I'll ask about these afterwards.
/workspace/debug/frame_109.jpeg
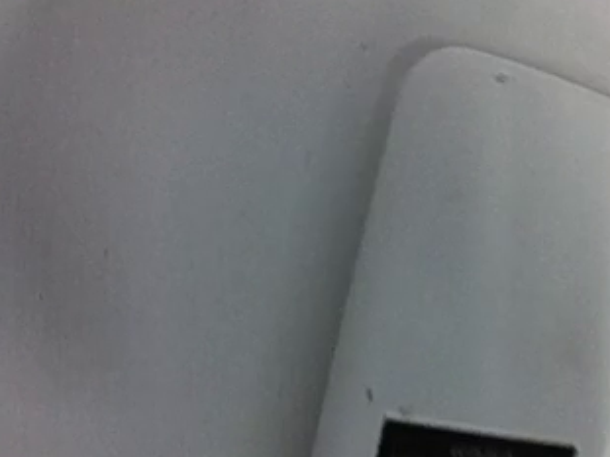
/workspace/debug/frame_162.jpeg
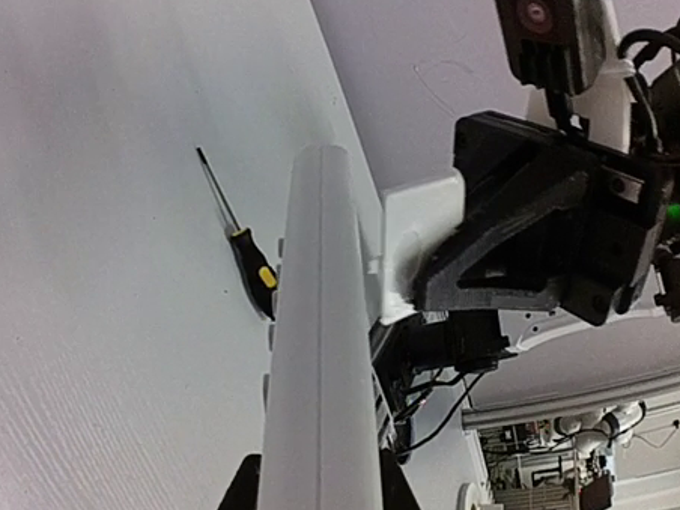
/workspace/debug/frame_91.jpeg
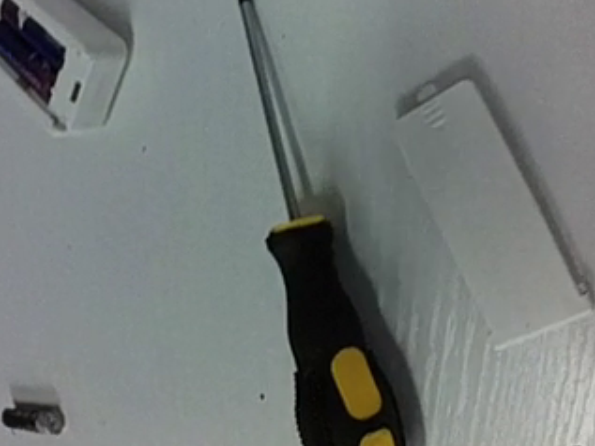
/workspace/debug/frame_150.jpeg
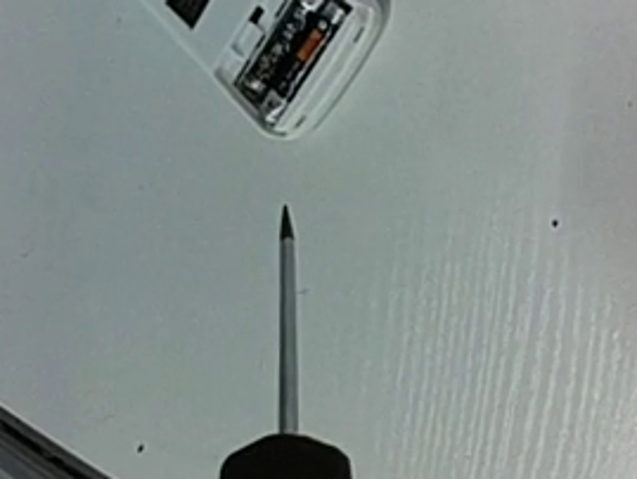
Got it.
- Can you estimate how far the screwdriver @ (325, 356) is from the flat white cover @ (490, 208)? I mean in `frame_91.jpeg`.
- 5.4 cm
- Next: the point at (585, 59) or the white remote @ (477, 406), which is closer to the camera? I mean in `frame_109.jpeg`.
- the white remote @ (477, 406)
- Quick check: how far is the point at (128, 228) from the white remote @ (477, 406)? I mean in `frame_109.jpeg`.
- 7.0 cm
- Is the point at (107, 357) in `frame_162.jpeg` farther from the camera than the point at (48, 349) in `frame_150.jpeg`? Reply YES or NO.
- NO
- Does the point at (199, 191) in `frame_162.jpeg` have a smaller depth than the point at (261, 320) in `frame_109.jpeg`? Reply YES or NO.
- NO
